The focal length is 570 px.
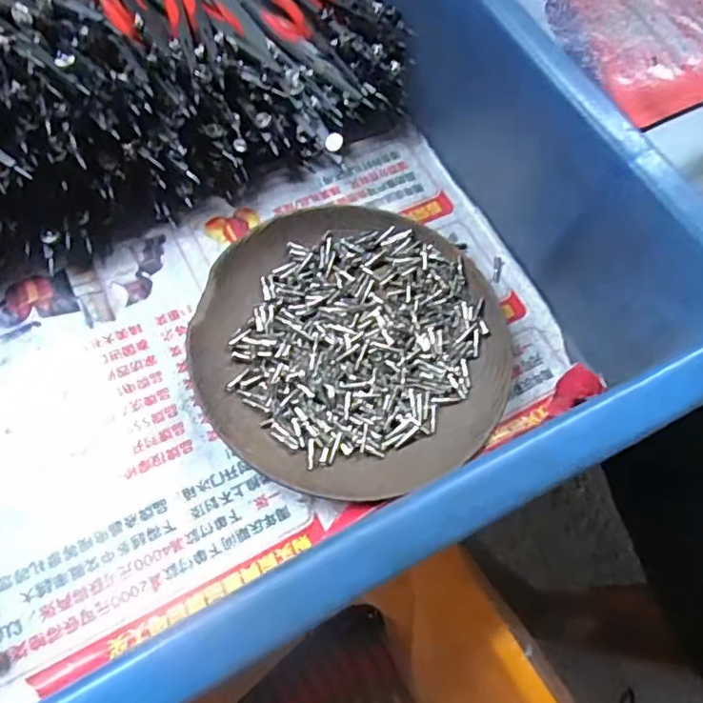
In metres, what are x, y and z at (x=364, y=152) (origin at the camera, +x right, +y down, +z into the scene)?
(0.006, -0.093, 0.266)

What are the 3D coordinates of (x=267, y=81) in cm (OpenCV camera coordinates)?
(-3.5, -11.1, 23.4)

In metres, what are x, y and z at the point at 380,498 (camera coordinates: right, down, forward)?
(0.010, 0.049, 0.188)

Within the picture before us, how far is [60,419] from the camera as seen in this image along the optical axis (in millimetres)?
204

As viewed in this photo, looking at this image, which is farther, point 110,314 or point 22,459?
point 110,314

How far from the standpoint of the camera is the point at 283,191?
0.253 m

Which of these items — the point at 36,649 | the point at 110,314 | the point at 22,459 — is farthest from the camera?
the point at 110,314

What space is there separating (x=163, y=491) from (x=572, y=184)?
18.0 centimetres

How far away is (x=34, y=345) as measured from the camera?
213 mm

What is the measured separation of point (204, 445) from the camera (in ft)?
0.669

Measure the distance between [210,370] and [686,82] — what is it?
0.300 metres

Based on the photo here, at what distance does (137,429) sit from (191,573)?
5.4cm

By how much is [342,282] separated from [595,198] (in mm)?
97

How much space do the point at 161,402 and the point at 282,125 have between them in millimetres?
127

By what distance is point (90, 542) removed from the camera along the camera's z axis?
7.40 inches

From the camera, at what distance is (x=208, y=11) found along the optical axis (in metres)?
0.251

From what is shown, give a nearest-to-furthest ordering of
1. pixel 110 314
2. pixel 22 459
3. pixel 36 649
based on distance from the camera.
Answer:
1. pixel 36 649
2. pixel 22 459
3. pixel 110 314

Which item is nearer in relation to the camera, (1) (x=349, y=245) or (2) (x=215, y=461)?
(2) (x=215, y=461)

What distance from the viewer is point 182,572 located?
0.187m

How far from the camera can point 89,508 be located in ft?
0.631

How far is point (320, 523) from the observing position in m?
0.197

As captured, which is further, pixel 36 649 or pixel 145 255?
pixel 145 255

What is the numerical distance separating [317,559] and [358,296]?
4.94 inches
